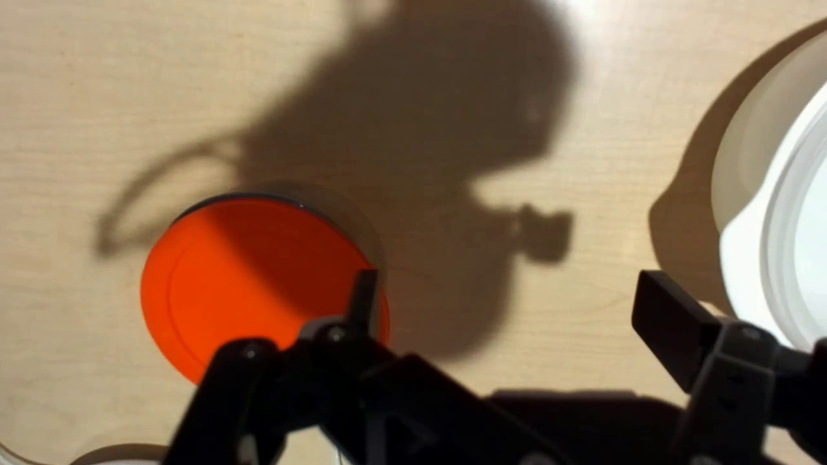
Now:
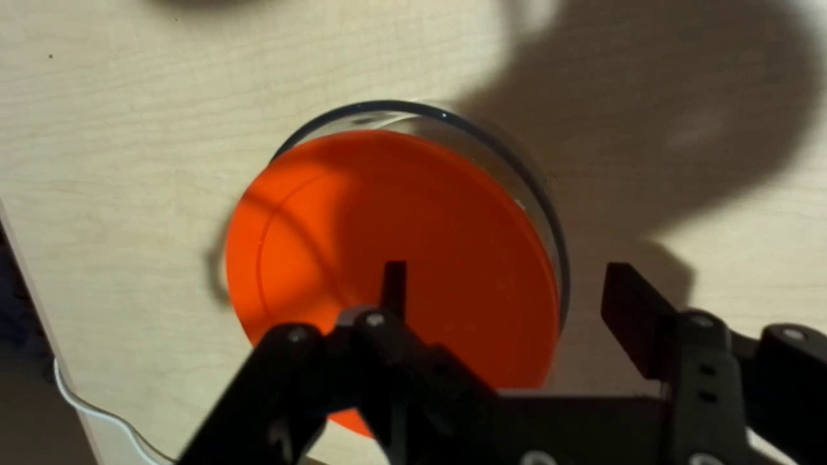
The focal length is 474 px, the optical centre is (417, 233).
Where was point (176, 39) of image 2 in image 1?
[71, 98]
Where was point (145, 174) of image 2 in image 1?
[27, 205]
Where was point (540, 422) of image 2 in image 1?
on the gripper
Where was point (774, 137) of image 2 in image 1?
[510, 223]
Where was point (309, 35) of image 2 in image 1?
[196, 115]
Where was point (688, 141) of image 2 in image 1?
[462, 221]
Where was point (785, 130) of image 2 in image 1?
[515, 220]
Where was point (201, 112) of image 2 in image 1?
[91, 160]
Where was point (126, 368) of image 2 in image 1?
out of view
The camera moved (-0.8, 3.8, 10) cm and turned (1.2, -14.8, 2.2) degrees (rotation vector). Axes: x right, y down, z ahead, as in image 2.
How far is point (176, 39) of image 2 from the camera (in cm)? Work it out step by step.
Match in image 1: (71, 98)
Lens distortion: small
Corrected for the turn = (71, 98) rotated by (-1.2, 14.8, -2.2) degrees = (229, 135)
Shift in y = 135 - 39 = 96 px
Pixels from centre = 135 - 233 = -98 px
Depth = (focal length * move down - pixels from centre * move ahead) / shift = (474 * 3.8 - (-98) * 10) / 96 = (1801.2 - (-980)) / 96 = 2781.2 / 96 = 29.0 cm
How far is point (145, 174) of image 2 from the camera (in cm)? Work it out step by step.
Match in image 1: (27, 205)
Lens distortion: small
Corrected for the turn = (27, 205) rotated by (-1.2, 14.8, -2.2) degrees = (199, 229)
Shift in y = 229 - 174 = 55 px
Pixels from centre = 229 - 233 = -4 px
Depth = (focal length * move down - pixels from centre * move ahead) / shift = (474 * 3.8 - (-4) * 10) / 55 = (1801.2 - (-40)) / 55 = 1841.2 / 55 = 33.5 cm
